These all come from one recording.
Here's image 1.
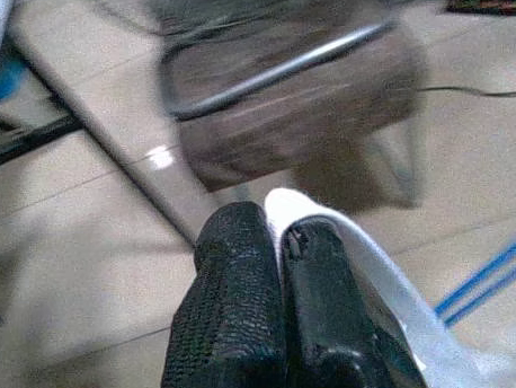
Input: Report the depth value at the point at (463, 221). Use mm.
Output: approximately 945 mm
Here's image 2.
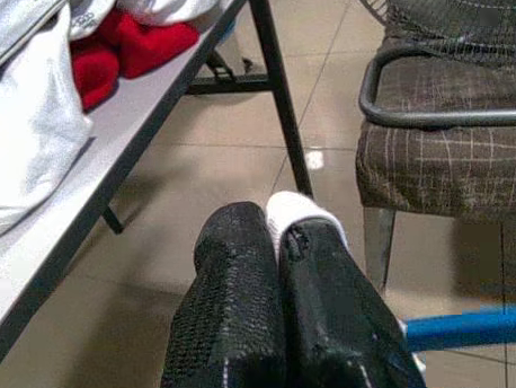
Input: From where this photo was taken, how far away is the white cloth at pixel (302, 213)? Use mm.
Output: approximately 85 mm
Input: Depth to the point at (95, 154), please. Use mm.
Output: approximately 308 mm
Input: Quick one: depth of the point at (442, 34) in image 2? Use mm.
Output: approximately 683 mm
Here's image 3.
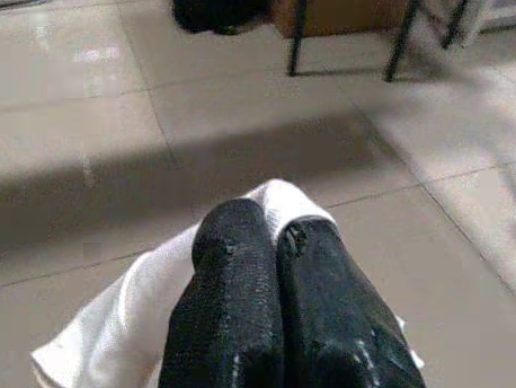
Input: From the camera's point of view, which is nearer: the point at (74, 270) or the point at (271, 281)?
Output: the point at (271, 281)
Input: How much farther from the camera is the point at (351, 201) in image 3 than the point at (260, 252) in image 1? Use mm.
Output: 966 mm
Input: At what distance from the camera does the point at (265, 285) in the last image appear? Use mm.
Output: approximately 67 mm
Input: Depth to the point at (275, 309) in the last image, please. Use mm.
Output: approximately 65 mm
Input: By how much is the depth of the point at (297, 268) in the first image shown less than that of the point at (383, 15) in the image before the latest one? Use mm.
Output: 601 mm
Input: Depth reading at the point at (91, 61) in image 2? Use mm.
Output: approximately 338 mm
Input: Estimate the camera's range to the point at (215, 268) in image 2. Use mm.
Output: approximately 72 mm
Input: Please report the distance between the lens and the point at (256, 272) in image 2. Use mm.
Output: approximately 70 mm
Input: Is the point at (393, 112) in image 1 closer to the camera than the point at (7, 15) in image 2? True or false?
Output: false
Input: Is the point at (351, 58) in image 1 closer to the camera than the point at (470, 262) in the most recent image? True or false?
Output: true
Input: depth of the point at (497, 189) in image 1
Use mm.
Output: approximately 965 mm
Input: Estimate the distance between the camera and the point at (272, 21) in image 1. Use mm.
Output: approximately 843 mm
